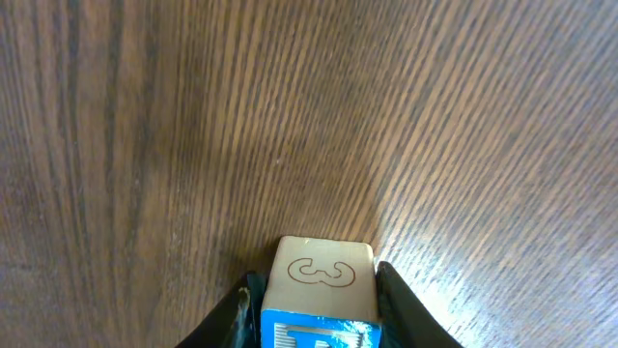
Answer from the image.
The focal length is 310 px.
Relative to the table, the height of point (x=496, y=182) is 0.0 centimetres.
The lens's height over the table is 8.2 centimetres.
